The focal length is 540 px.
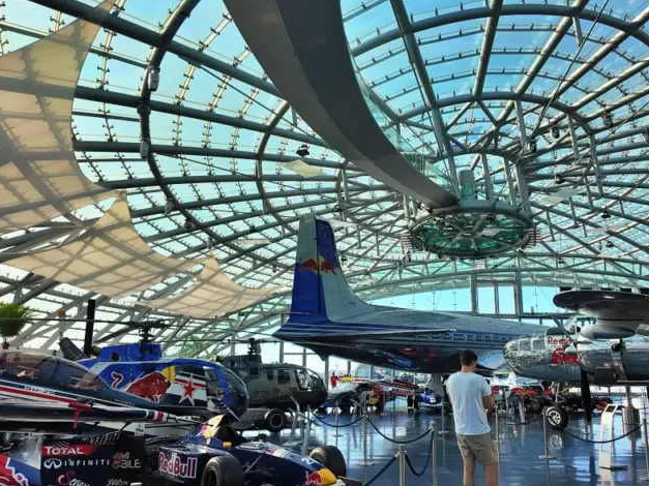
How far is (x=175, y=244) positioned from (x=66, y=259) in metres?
16.0

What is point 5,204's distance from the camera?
17.4 meters

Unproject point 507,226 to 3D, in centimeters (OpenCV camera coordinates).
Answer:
(946, -83, 2675)

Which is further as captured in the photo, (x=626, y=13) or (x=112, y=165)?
(x=112, y=165)

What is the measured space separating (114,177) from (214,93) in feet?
29.4

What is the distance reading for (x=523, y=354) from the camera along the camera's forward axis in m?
19.8

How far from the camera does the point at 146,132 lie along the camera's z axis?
910 inches

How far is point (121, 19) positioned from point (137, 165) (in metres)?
11.2

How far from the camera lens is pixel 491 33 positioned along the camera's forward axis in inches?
770

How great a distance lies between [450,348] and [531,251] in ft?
106

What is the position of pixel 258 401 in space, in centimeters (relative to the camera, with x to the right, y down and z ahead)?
(-287, 706, 2433)

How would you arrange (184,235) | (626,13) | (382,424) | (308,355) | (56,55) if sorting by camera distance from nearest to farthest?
(56,55) < (626,13) < (382,424) < (184,235) < (308,355)

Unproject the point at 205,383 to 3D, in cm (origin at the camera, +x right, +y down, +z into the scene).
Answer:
(-355, 425, 1675)

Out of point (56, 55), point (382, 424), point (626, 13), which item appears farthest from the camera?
point (382, 424)

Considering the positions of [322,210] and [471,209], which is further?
[322,210]

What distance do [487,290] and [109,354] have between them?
49240 mm

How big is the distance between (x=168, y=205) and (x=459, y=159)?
55.5ft

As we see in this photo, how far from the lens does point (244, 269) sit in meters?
48.4

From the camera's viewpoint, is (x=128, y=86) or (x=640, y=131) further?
(x=640, y=131)

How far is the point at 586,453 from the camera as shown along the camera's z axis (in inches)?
532

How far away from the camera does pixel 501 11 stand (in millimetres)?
18233

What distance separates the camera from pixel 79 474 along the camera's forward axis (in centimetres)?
664

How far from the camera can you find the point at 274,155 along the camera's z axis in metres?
27.6
